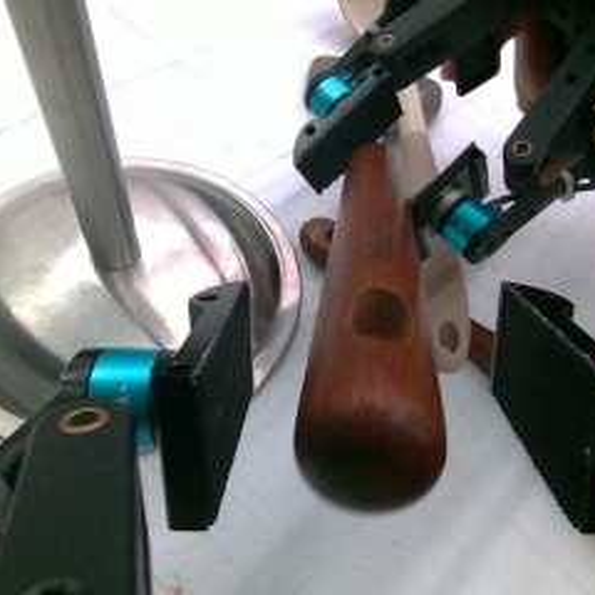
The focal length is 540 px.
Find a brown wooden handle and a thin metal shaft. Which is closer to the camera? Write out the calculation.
Brown wooden handle: pixel (370, 427), depth ≈ 6.8 cm
Thin metal shaft: pixel (65, 53), depth ≈ 13.8 cm
Depths: 6.8 < 13.8
Closer to the camera: brown wooden handle
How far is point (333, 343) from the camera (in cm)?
8.0
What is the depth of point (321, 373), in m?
0.08
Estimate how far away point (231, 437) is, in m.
0.09
